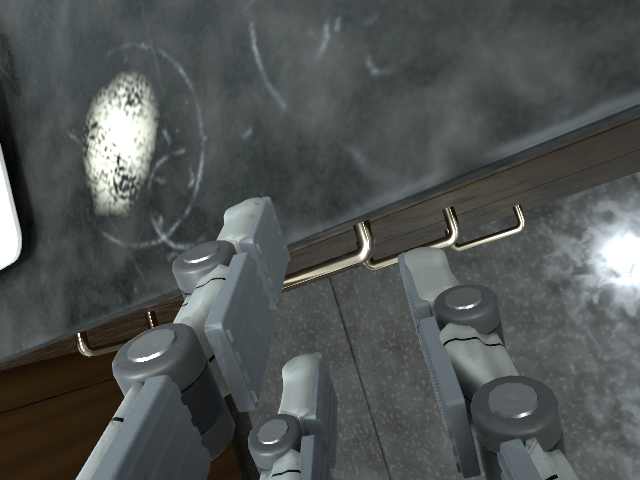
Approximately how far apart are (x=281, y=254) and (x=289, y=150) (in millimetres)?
155

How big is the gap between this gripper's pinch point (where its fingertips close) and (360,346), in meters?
1.05

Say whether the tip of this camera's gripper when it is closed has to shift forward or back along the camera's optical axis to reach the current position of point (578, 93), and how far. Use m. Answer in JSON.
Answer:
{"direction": "forward", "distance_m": 0.071}

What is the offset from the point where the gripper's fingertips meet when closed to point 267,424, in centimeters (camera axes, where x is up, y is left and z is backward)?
(-2.5, 2.4, 0.0)

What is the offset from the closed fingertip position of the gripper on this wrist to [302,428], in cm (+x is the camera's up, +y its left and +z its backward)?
(-2.6, 1.5, -0.1)

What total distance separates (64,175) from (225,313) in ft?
1.19

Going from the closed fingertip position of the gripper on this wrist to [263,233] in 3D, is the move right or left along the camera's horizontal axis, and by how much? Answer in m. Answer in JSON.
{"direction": "left", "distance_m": 0.024}

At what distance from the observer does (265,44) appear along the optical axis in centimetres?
30.7

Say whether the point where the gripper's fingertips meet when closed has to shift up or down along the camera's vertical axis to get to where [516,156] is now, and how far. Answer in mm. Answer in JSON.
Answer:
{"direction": "up", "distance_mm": 60}

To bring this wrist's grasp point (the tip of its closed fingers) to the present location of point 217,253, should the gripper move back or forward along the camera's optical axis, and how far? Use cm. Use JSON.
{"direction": "back", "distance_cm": 2.6}

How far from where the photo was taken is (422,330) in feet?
0.42

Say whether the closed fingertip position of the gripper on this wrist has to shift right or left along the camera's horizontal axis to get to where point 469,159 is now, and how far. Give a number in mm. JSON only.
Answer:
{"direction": "right", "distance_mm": 56}

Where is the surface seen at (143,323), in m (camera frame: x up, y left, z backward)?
(-0.124, 0.262, -0.837)

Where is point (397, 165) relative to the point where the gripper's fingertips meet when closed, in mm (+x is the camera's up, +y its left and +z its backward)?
(60, -27, -116)

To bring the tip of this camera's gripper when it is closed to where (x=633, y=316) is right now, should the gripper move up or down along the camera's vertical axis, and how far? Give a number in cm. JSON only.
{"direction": "down", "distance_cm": 9.7}

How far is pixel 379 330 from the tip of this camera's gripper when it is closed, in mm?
1019

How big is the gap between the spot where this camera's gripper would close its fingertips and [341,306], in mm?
1055

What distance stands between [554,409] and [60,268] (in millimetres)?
406

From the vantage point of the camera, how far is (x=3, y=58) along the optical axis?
45.2 centimetres

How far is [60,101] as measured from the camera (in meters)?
0.41
